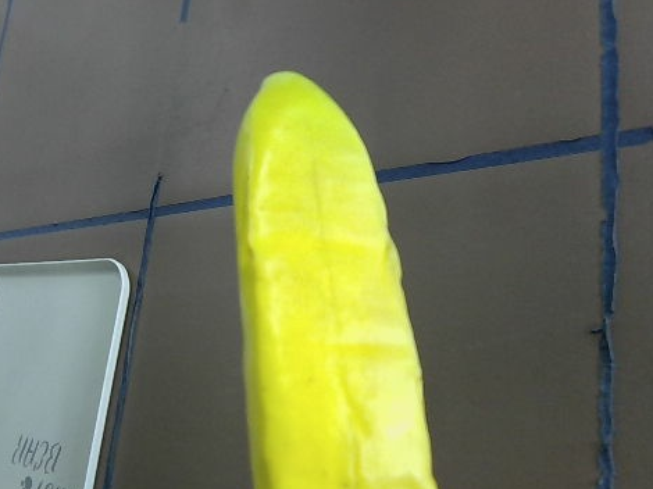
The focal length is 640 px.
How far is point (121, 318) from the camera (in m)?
0.60
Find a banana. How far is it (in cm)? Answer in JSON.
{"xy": [341, 457], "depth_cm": 11.2}
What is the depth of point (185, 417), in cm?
53.0
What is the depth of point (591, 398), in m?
0.35
